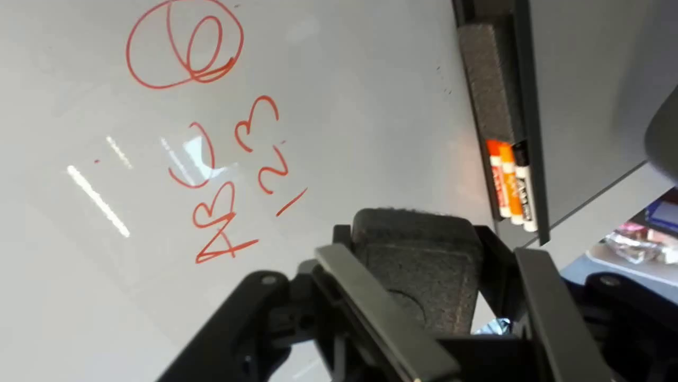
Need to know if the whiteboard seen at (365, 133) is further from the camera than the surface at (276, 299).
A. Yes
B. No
A.
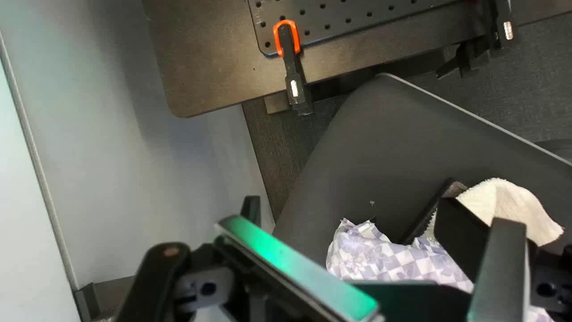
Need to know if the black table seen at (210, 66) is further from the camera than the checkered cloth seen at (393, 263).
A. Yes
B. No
A.
